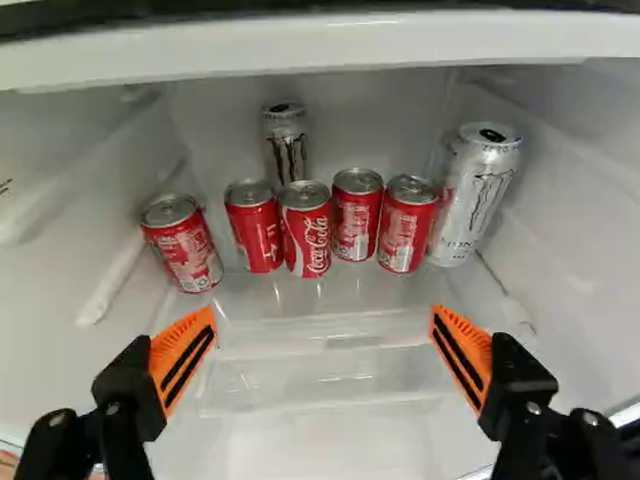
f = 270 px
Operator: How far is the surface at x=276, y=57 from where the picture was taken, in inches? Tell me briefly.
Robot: The distance from the camera to the surface at x=276, y=57 is 4.7in.
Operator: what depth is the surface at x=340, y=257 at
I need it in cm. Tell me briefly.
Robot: The surface at x=340, y=257 appears at a camera distance of 35.2cm.
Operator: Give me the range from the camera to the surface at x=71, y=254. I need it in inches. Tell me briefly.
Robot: The camera sees the surface at x=71, y=254 at a depth of 7.9in.
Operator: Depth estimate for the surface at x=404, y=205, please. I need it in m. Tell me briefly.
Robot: The surface at x=404, y=205 appears at a camera distance of 0.274m.
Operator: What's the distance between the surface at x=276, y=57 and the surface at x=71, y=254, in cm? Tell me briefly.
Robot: From the surface at x=276, y=57 to the surface at x=71, y=254 it is 20.4cm.
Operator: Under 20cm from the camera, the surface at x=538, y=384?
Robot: yes
